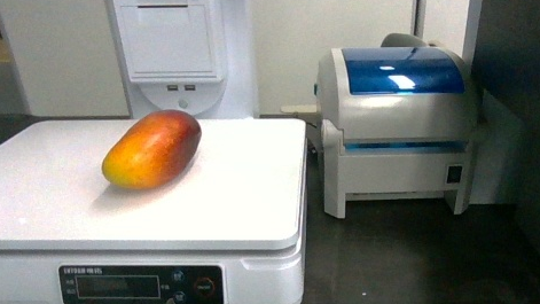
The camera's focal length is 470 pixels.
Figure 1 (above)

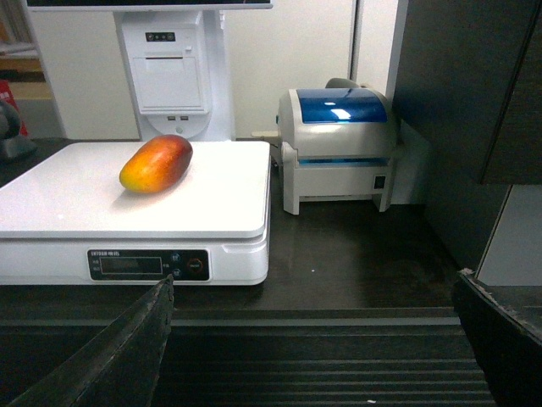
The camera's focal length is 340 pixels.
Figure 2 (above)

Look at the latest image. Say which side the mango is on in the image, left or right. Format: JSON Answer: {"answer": "left"}
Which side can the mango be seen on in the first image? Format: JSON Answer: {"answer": "left"}
